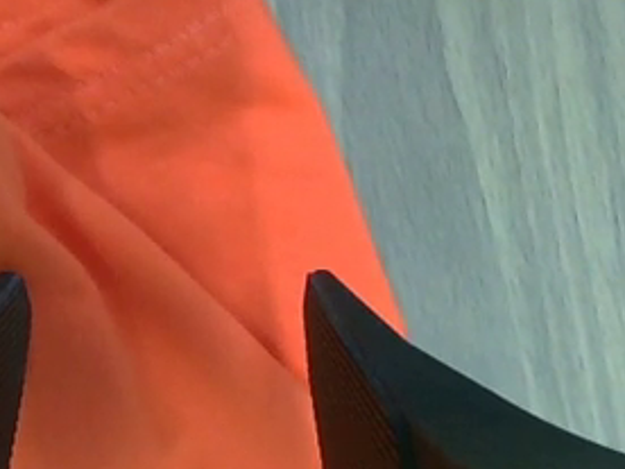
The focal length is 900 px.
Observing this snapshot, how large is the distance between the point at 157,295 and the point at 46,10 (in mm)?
61

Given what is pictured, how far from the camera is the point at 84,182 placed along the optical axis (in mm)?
176

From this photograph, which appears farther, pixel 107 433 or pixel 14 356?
pixel 107 433

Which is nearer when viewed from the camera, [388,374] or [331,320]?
[388,374]

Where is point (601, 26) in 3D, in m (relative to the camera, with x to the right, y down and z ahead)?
(0.066, -0.048, 0.214)

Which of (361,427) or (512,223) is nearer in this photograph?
(361,427)

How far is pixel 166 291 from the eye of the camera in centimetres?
18.0

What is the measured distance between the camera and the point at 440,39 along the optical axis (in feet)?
0.662

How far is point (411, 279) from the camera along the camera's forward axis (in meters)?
0.207

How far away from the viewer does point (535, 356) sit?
0.719ft

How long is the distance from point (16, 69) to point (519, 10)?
0.369 feet

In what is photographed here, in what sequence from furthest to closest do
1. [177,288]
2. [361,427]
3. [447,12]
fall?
[447,12], [177,288], [361,427]

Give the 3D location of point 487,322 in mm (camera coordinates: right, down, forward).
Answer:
(40, 20, 214)

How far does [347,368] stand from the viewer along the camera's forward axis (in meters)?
0.108

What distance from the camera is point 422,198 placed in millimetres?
205

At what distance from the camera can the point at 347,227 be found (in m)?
0.193

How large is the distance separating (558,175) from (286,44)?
2.93 inches

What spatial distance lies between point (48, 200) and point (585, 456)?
0.120 meters

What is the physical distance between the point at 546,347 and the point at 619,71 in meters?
0.067

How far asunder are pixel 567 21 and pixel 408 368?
0.133m

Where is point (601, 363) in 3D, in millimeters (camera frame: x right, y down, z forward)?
(68, 30, 225)

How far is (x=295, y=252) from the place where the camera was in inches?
7.49

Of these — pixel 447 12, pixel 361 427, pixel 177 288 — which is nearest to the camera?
pixel 361 427
